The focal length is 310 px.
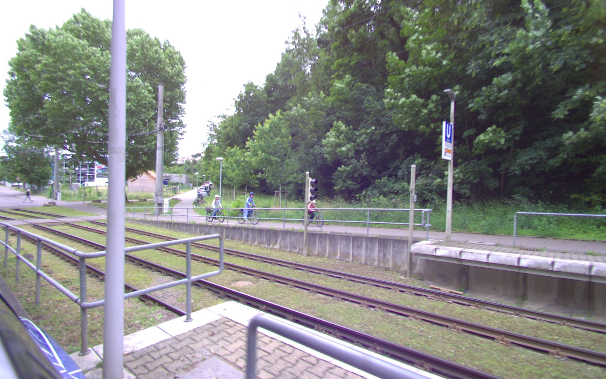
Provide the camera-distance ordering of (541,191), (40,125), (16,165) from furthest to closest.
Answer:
(16,165) → (40,125) → (541,191)

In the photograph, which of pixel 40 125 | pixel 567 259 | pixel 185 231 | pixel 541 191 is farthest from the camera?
pixel 40 125

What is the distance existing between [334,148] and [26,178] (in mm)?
75493

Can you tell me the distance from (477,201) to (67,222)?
1073 inches

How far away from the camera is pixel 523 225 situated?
10838 mm

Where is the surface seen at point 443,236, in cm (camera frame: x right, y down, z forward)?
(496, 157, 1072)

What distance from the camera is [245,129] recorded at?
45.1 metres

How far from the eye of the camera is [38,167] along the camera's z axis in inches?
2340

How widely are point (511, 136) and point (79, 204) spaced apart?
49822mm

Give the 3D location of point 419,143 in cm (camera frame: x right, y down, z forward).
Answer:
(596, -216, 1547)

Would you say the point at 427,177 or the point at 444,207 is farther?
the point at 427,177

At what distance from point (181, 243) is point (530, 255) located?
1381 cm

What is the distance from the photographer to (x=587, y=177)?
13567 millimetres

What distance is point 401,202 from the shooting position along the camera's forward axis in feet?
49.9

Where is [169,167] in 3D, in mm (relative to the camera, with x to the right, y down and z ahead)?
(-19440, -3031, 47647)

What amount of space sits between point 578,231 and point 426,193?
5.41 metres

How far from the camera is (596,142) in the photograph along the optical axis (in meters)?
10.1

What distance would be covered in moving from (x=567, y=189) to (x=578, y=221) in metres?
3.90

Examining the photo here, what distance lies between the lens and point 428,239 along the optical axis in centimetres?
961

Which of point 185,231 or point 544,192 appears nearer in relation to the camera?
point 544,192

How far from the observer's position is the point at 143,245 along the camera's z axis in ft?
48.8

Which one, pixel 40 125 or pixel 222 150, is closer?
pixel 40 125

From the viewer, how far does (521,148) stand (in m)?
14.8
